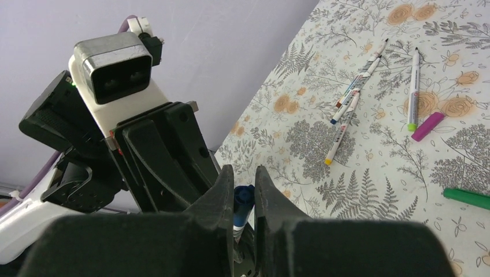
If a grasp were aimed at the exact centre of this view, on which side of the gripper would the magenta cap at (436, 118) be, left or right?
A) right
B) left
Answer: A)
If the left half of the photo were blacked out, could you still see the light green cap at (412, 126)?
A) yes
B) no
Answer: A)
Does a rightward nudge carry the light green cap at (412, 126) away from the centre or toward the centre of the image?
A) away from the centre
B) toward the centre
Answer: A)
